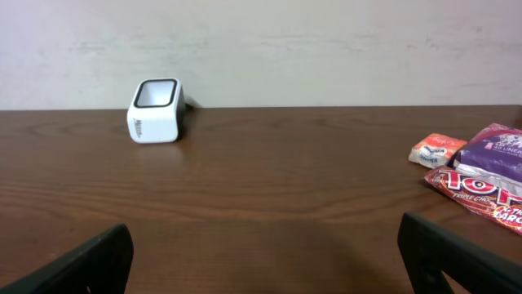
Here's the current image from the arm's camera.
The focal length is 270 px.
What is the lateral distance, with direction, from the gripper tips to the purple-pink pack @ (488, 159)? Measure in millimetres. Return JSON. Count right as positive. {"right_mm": 286}
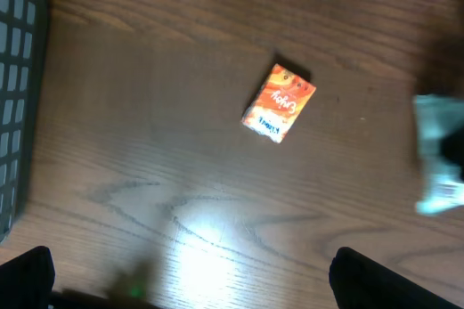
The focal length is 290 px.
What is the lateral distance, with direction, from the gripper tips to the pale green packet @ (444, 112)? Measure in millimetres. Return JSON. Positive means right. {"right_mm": 256}
